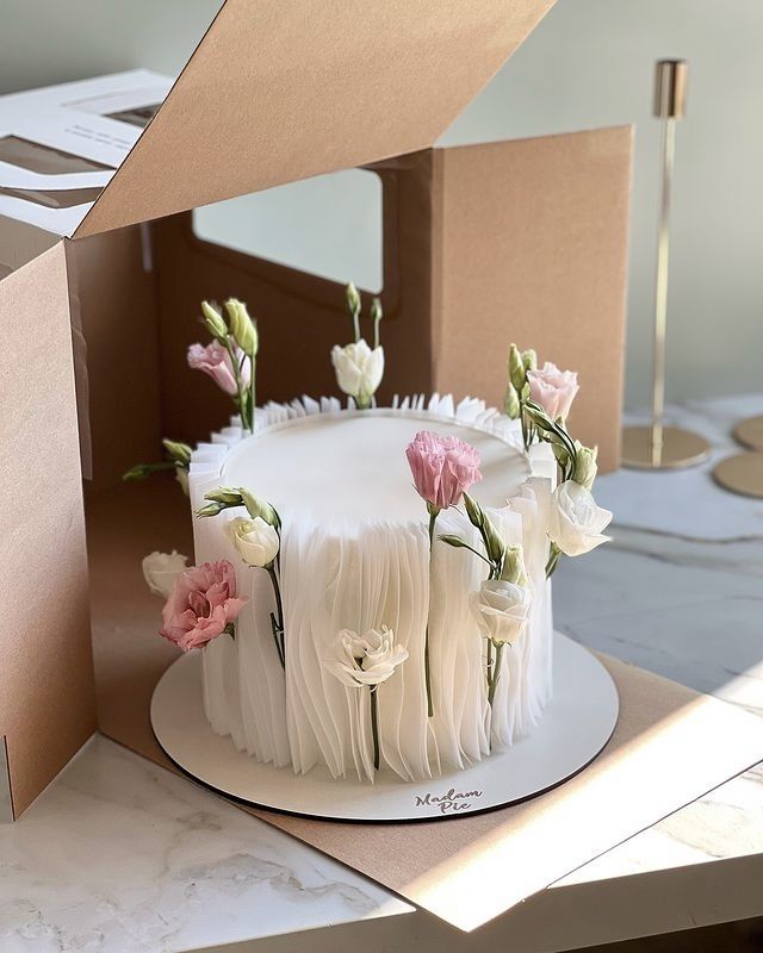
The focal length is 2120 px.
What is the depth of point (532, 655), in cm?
118.2
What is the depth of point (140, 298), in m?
1.55
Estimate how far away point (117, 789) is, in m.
1.17
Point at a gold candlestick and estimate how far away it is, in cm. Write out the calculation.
Location: (658, 435)
Edge pixels: (658, 467), (669, 60)
Apparent span = √((669 - 658)² + (467 - 60)²) = 407 px
True span ≈ 30.7 cm
Depth = focal length · true span / apparent span = 2120 · 30.7 / 407 = 159.9 cm
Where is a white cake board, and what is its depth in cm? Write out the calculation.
Location: (391, 793)
Edge pixels: (177, 761), (609, 736)
Apparent span = √((609 - 177)² + (761 - 736)²) = 433 px
True span ≈ 24.0 cm
Depth = focal length · true span / apparent span = 2120 · 24.0 / 433 = 117.5 cm
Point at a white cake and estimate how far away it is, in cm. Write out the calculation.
Location: (372, 590)
Edge pixels: (361, 411), (386, 768)
Apparent span = √((386 - 361)² + (768 - 411)²) = 358 px
True span ≈ 19.5 cm
Depth = focal length · true span / apparent span = 2120 · 19.5 / 358 = 115.5 cm
